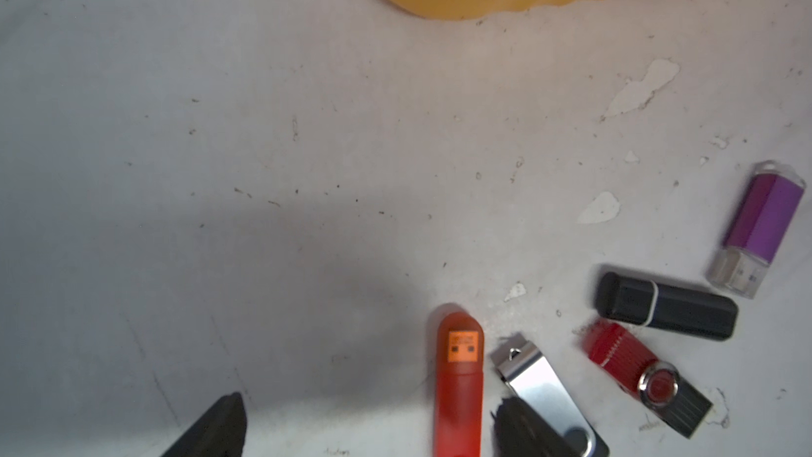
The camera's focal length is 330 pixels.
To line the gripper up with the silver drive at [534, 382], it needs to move 6.1 cm to the right.
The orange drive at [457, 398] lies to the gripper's right.
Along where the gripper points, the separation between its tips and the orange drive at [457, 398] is 2.0 cm.
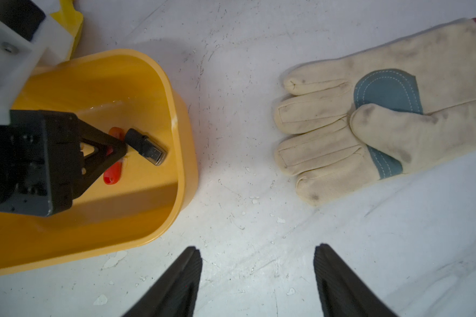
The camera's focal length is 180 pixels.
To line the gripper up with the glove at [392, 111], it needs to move 14.2 cm to the right.
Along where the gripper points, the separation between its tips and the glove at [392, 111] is 12.7 cm.
